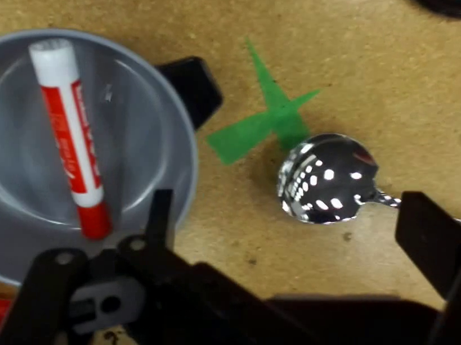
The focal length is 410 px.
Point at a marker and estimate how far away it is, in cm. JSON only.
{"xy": [52, 50], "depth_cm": 17.4}
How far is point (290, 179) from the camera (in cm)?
25.3
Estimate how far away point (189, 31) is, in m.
0.236
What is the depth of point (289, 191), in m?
0.253
